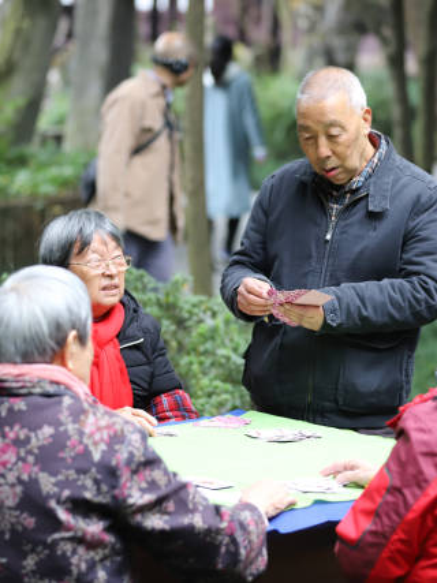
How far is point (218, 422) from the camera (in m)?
3.706
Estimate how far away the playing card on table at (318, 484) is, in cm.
300.6
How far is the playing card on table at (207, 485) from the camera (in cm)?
298.2
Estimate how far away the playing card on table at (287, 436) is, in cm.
351.9
